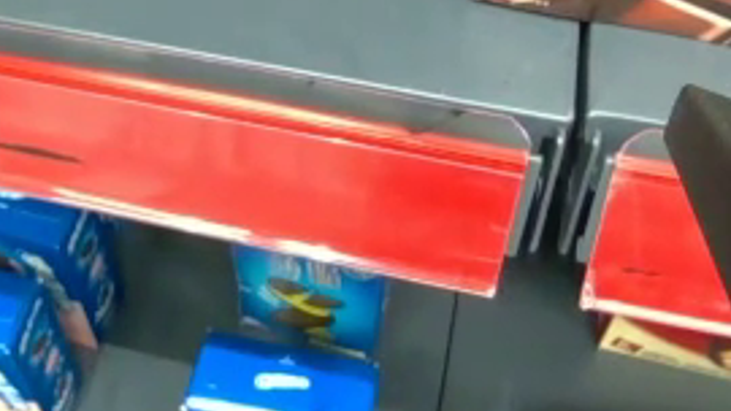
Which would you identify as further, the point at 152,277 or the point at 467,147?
the point at 152,277

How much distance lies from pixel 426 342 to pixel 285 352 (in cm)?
17.0

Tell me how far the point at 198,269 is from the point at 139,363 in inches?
3.27

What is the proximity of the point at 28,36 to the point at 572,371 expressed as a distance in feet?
1.635

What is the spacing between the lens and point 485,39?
23.0 centimetres

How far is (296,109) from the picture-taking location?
8.70 inches

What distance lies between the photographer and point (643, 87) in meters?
0.222

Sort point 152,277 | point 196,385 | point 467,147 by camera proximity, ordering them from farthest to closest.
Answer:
1. point 152,277
2. point 196,385
3. point 467,147

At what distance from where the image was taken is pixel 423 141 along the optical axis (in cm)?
21.6

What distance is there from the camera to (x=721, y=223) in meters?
0.116

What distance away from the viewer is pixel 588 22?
0.235 metres

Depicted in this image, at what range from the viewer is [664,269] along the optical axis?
22.5cm

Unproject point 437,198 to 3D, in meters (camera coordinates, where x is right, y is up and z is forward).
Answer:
(0.017, 0.002, 0.223)

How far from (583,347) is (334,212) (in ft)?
1.502

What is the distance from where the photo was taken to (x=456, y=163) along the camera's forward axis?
0.708ft

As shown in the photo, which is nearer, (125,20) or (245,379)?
(125,20)

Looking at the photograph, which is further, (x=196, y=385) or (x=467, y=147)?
(x=196, y=385)

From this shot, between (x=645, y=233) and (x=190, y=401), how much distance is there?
12.78 inches

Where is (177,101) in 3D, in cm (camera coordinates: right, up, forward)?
(-4.9, 2.7, 22.2)

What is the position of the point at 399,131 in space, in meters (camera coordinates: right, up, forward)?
(0.008, 0.018, 0.217)

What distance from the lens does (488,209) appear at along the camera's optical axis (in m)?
0.222

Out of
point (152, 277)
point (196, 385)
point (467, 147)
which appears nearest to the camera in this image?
point (467, 147)

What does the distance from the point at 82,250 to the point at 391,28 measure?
0.374m
